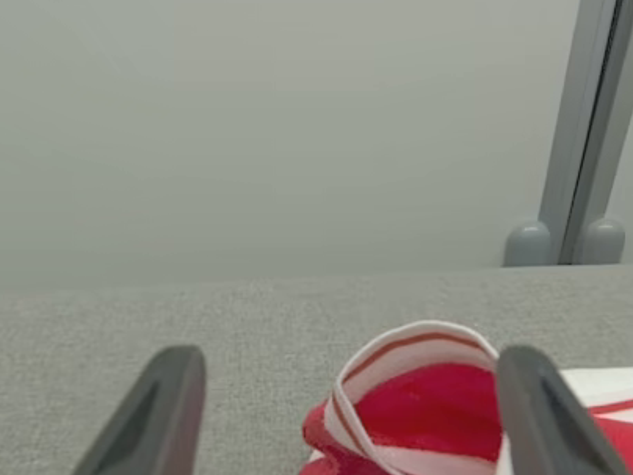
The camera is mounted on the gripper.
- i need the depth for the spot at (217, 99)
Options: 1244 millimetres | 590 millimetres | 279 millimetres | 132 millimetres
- 590 millimetres
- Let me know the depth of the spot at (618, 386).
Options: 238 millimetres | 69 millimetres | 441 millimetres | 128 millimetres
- 238 millimetres
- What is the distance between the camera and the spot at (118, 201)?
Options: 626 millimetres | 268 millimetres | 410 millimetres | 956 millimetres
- 626 millimetres
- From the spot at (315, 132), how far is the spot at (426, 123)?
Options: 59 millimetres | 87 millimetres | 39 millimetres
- 87 millimetres
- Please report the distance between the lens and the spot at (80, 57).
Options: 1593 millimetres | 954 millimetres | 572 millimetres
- 572 millimetres
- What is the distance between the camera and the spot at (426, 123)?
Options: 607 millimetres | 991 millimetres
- 607 millimetres
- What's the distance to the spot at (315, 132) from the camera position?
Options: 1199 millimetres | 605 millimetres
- 605 millimetres
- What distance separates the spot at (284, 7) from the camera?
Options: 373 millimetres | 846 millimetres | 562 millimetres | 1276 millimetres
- 562 millimetres
